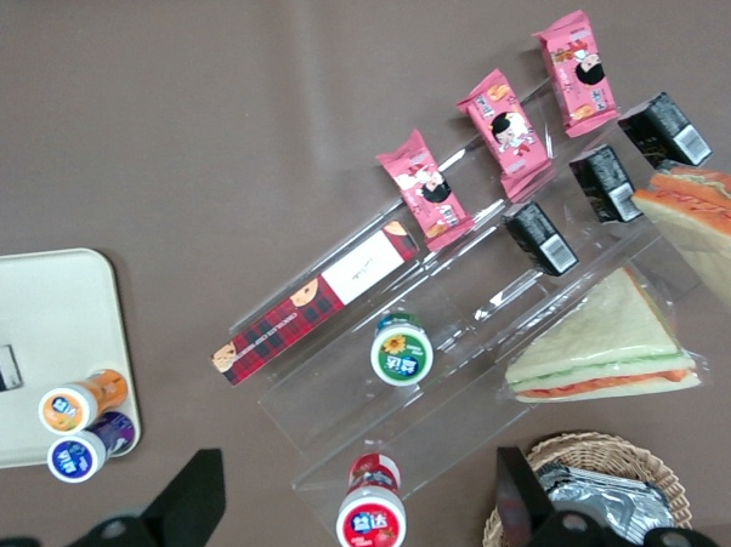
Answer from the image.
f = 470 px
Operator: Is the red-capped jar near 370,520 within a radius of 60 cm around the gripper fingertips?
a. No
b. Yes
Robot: b.
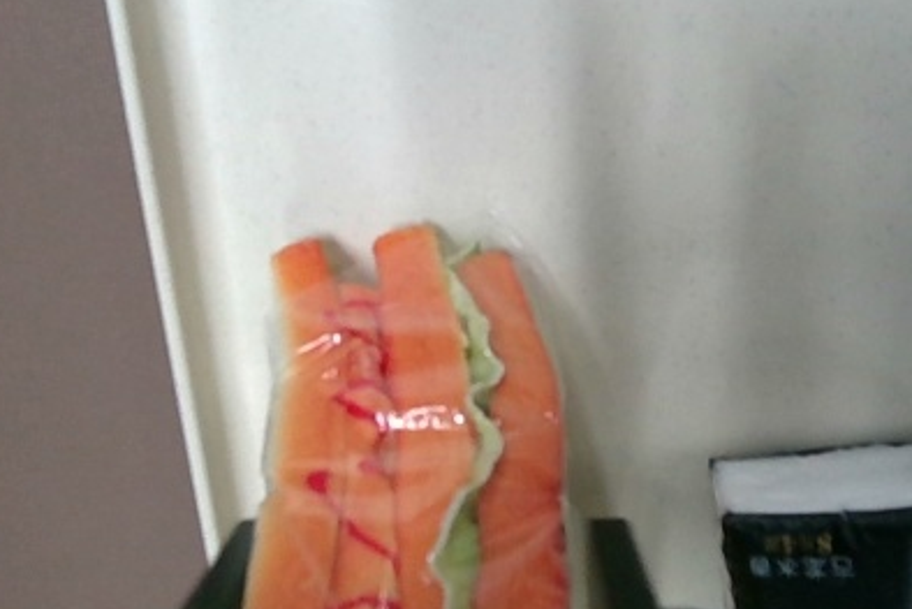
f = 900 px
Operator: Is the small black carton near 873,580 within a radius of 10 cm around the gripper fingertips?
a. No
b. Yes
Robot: b.
